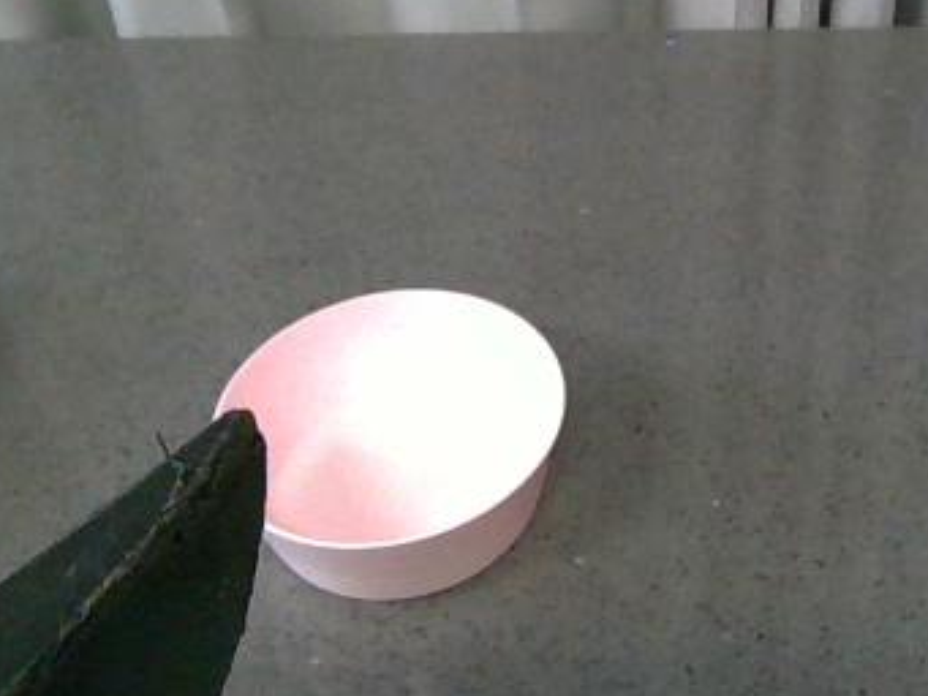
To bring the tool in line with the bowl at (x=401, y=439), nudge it left.
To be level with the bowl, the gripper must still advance 236 mm.
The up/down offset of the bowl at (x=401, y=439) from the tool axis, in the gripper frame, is 218 mm down.
